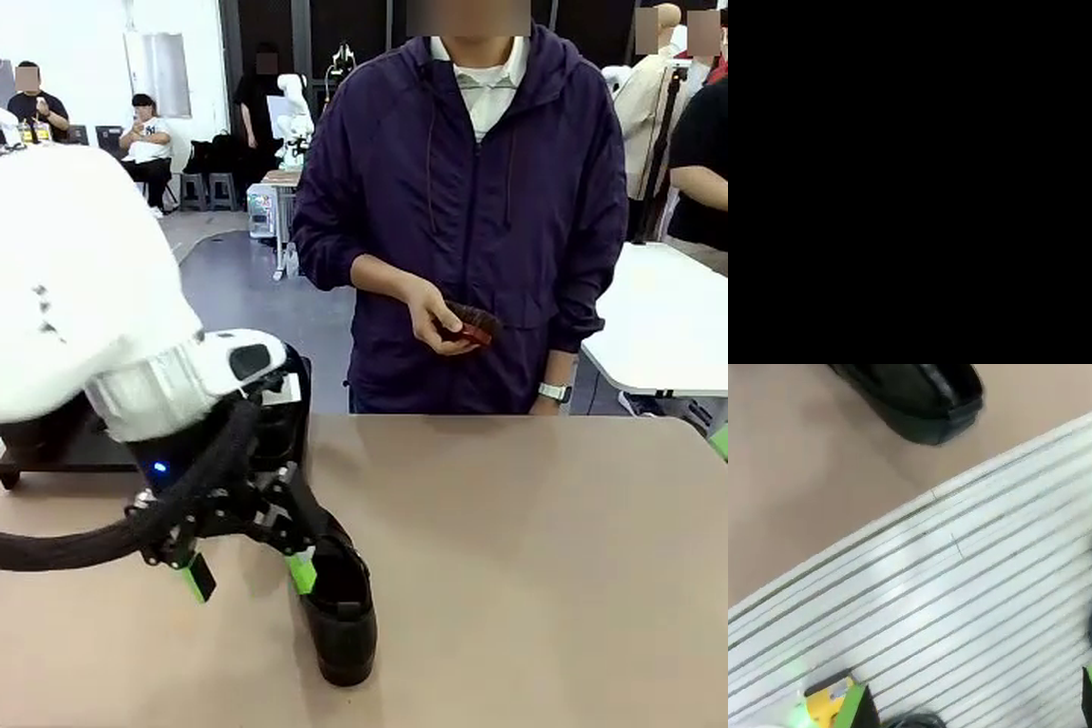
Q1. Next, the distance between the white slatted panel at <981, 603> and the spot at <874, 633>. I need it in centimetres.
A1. 15.9 cm

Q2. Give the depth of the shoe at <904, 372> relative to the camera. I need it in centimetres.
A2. 21.3 cm

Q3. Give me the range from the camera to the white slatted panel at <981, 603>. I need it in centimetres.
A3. 53.8 cm

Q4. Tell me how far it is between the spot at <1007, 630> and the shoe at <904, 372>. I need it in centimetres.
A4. 44.5 cm

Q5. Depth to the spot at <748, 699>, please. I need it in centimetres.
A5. 50.3 cm

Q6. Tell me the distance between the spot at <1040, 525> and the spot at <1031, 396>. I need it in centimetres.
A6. 23.6 cm

